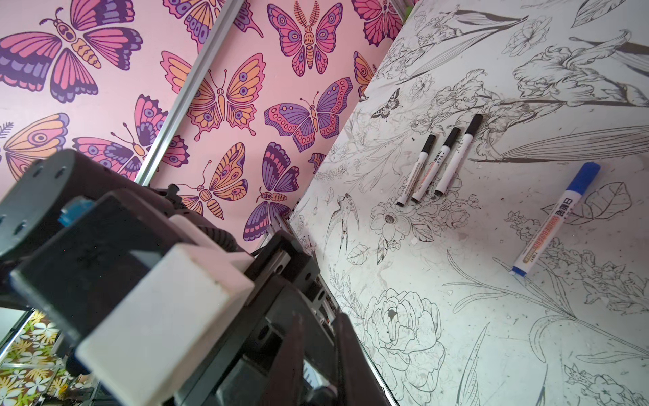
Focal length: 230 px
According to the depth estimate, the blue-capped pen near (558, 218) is 24.9 centimetres from the camera.
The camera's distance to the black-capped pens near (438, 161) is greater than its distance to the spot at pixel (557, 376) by 17.0 centimetres.
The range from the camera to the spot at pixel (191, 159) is 62.3 centimetres.
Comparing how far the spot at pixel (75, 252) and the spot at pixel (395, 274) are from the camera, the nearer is the spot at pixel (75, 252).
